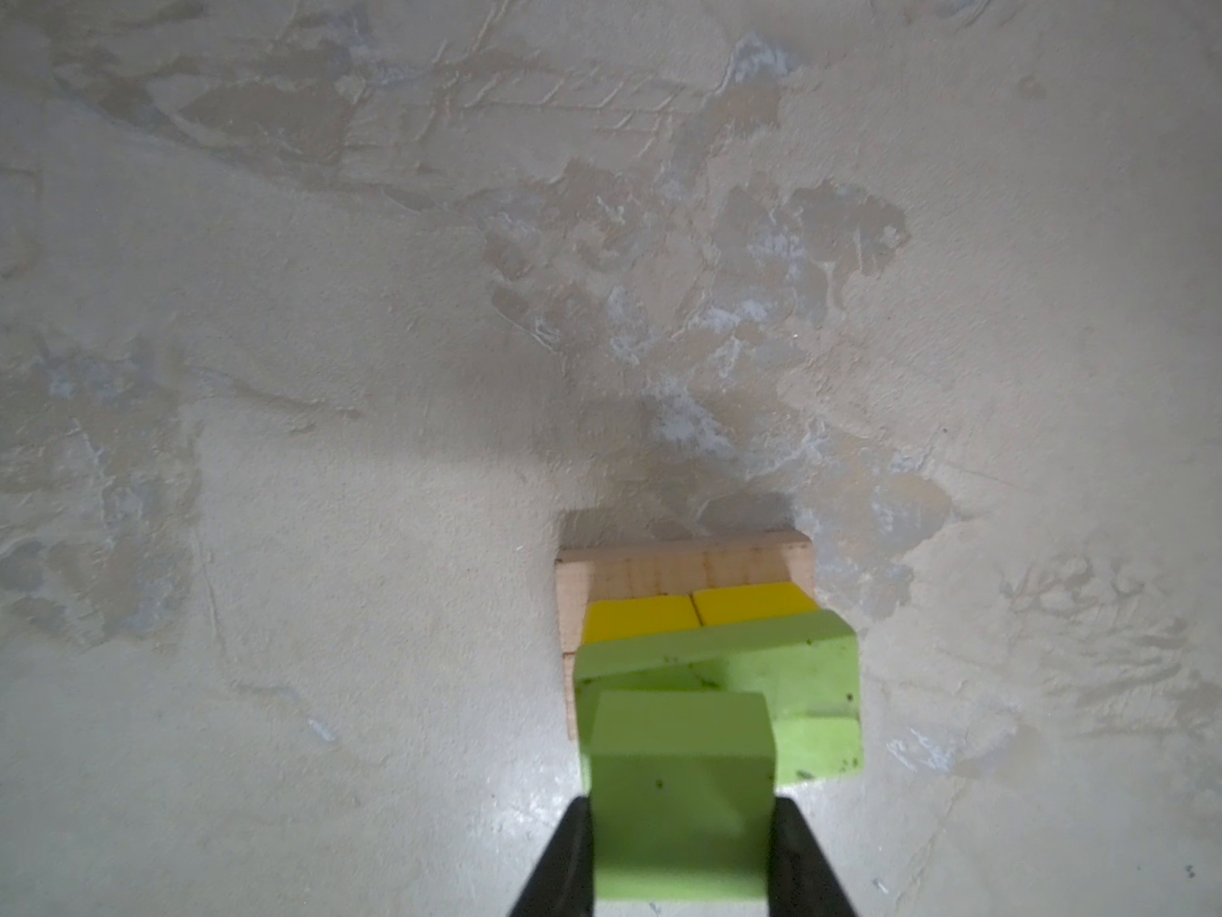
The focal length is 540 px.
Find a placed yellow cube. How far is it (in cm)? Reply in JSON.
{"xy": [738, 603], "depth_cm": 14.3}
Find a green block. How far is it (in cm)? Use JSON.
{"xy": [684, 749], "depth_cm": 8.7}
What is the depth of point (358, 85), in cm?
14.9
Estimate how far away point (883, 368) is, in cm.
17.2
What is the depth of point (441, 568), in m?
0.163
